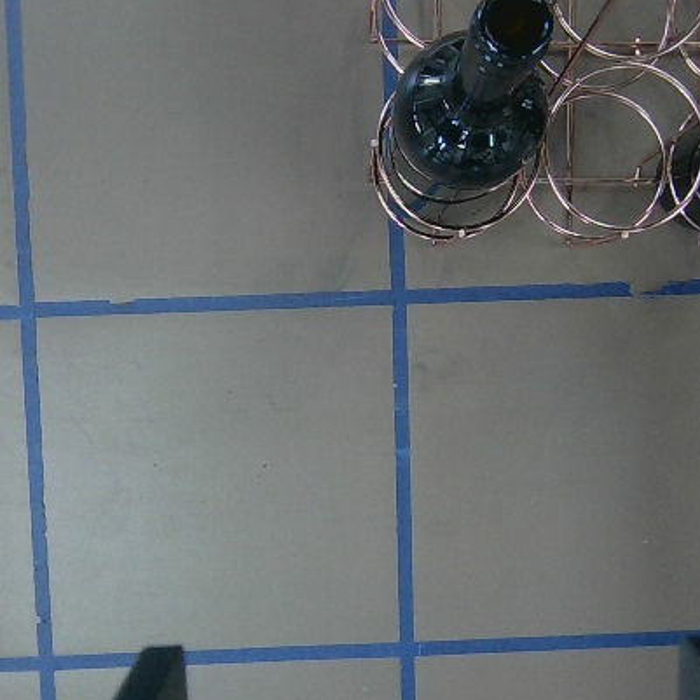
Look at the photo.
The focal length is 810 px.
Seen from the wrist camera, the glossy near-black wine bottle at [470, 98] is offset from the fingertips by 3.0cm to the right.
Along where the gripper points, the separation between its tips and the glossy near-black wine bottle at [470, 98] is 18.5cm.
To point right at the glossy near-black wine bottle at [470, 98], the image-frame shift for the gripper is up.
